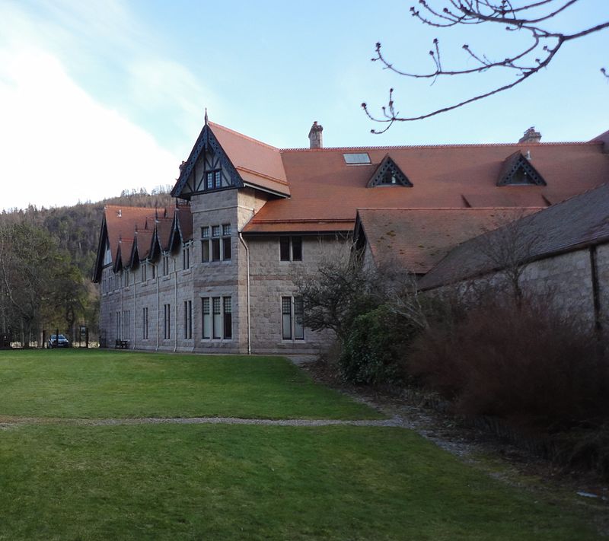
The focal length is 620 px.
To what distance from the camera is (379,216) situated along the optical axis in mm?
25328

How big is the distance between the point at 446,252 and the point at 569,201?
602 centimetres

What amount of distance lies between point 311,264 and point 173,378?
12966 mm

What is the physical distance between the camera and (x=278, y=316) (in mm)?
31359

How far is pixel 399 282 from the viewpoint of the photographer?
1991cm

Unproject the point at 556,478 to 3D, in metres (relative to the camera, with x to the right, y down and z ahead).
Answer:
(3.15, 2.61, 7.80)

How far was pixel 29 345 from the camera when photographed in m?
52.9

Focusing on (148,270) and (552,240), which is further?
(148,270)

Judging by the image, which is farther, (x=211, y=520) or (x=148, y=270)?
(x=148, y=270)

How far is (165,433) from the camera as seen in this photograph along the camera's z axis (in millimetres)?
9875

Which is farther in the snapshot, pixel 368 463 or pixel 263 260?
pixel 263 260

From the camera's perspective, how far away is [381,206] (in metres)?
32.7

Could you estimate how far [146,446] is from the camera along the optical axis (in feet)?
29.1

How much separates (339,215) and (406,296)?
14.8 metres

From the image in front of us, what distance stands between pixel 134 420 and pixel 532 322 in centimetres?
719

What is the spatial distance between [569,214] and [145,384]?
40.9 feet

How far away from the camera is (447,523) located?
614 centimetres

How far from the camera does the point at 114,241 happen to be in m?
49.5

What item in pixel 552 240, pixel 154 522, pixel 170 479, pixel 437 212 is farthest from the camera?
pixel 437 212

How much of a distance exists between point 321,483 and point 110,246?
46.6 meters

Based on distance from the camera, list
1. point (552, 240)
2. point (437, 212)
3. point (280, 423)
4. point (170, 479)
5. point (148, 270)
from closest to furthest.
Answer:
point (170, 479)
point (280, 423)
point (552, 240)
point (437, 212)
point (148, 270)

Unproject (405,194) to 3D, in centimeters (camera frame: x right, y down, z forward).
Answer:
(536, -405, 3319)

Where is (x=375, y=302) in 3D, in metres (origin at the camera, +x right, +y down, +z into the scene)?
(2.23, 1.00, 19.56)
